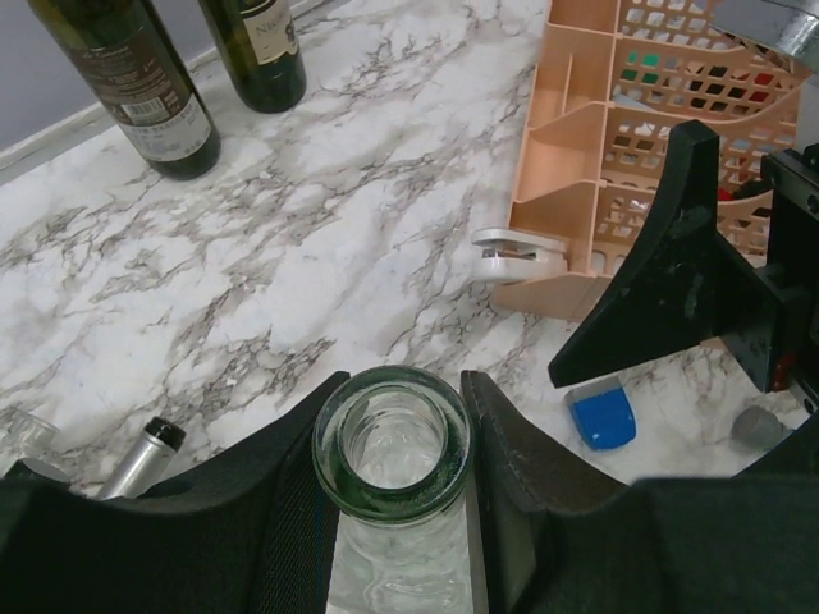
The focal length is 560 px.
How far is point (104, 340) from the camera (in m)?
0.473
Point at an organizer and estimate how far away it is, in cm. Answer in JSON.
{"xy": [640, 70], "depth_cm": 52.0}
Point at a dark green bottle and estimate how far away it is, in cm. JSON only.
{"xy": [109, 32], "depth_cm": 38.1}
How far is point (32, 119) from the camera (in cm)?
54.4
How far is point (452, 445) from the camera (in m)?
0.103
